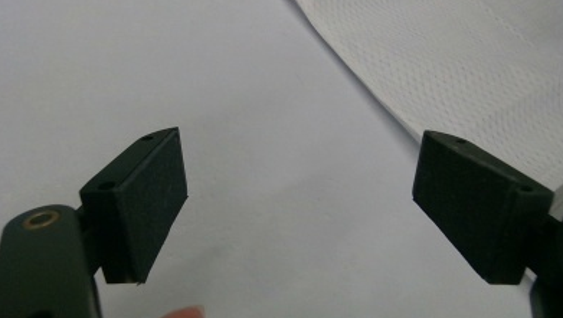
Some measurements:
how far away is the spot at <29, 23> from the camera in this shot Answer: 20.2cm
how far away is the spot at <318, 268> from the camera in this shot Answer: 15.6cm
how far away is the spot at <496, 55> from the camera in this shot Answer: 27.1cm
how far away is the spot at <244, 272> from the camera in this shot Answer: 14.9cm
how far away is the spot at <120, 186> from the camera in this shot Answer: 7.1cm
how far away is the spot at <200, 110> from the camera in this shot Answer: 19.1cm
